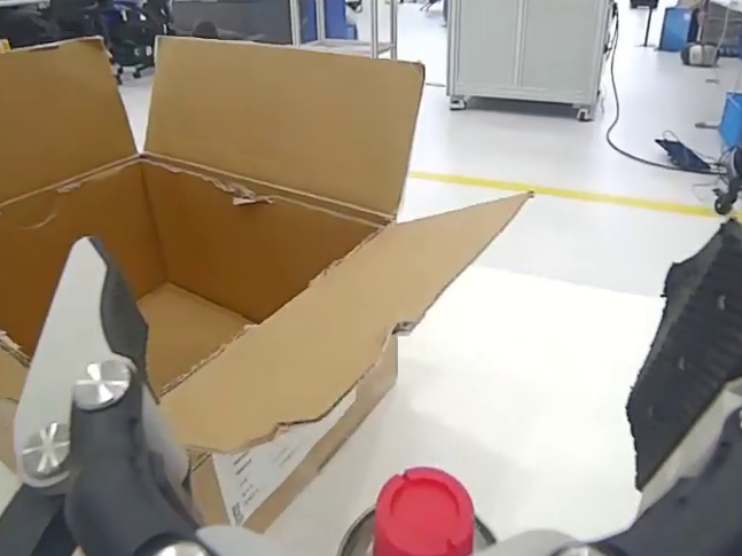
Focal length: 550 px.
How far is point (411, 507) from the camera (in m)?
0.180
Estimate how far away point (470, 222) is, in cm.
33.7
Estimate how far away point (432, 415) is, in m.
0.461
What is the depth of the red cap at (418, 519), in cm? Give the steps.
True size ≈ 3.2 cm
Edge pixels: (375, 519), (474, 519)
Apparent size = 474 − 375 = 99 px
Depth = focal length × true size / apparent size = 550 × 3.2 / 99 = 17.8 cm
